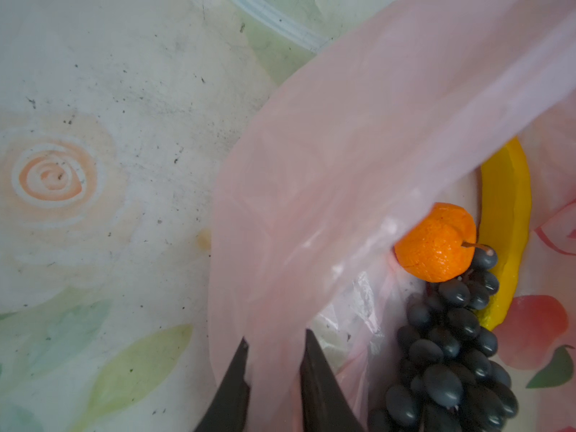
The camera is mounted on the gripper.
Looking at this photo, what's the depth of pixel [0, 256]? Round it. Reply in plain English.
The camera is 11 centimetres from pixel [0, 256].
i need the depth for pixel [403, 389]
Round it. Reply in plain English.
Its depth is about 16 centimetres.
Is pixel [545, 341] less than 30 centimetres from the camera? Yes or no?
Yes
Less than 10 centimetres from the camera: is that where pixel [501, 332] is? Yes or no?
No
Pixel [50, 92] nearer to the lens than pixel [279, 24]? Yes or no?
Yes
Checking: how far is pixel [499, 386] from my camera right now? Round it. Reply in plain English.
15 centimetres or so.
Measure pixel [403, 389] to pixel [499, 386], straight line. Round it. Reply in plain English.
Around 6 centimetres, point to point.
